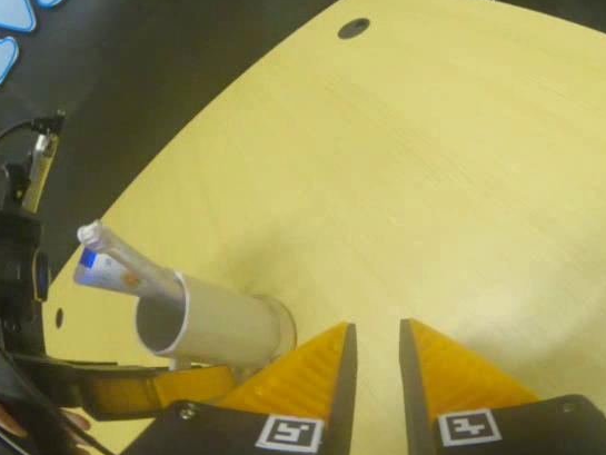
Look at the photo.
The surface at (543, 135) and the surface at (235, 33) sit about 55 centimetres from each other.
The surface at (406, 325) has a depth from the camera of 15 centimetres.
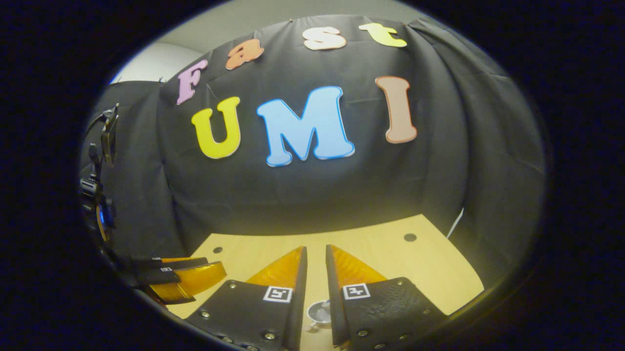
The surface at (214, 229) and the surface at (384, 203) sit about 90 centimetres from each other.
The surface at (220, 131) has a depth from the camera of 59 centimetres.
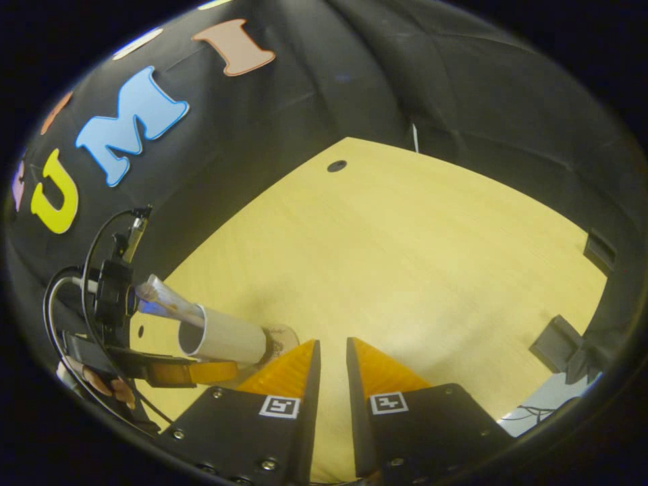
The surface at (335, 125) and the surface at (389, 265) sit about 58 centimetres from each other.
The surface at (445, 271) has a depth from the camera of 26 centimetres.
